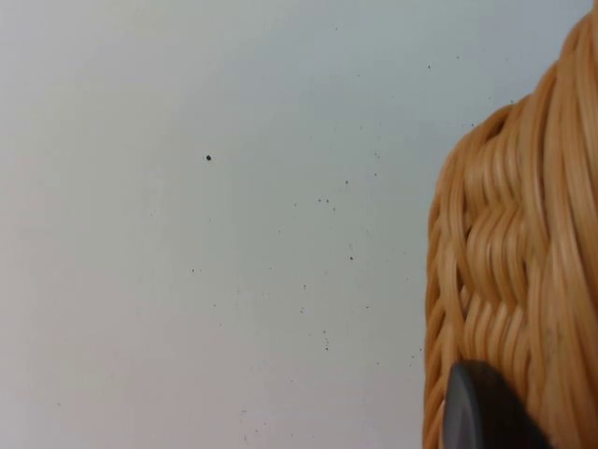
Q: how far away is the surface at (388, 327) from the surface at (394, 186)
(Unit: inches)
A: They're about 3.2 in apart.
Q: Depth reading at the surface at (202, 382)? (Unit: inches)
A: 10.0 in, roughly.
Q: I need to know: is the surface at (394, 186) nearer the camera than the surface at (170, 73) is?
A: No
Q: In this picture, how far from the camera is the surface at (188, 303)? (Unit: inches)
A: I'd say 10.2 in.
Q: Find the depth of the surface at (391, 279). (Unit: inches)
A: Its depth is about 12.4 in.
Q: The surface at (188, 303) is how far from the surface at (202, 382)? (Unit: inches)
A: About 1.4 in apart.
Q: The surface at (65, 235) and the surface at (388, 327): which of them is farther from the lens?
A: The surface at (388, 327), I'd say.
